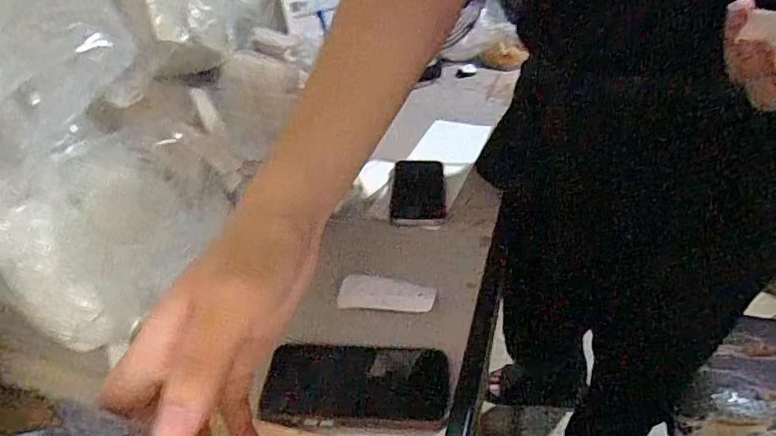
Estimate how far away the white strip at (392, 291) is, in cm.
57.4
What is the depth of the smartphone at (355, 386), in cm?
46.8
